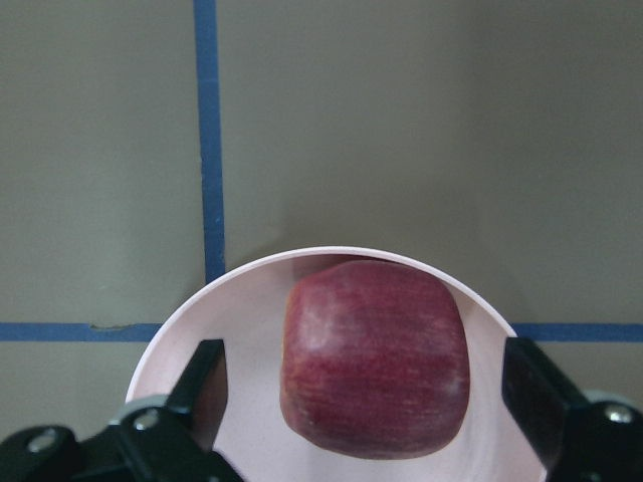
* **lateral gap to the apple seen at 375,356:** 4 mm to the right
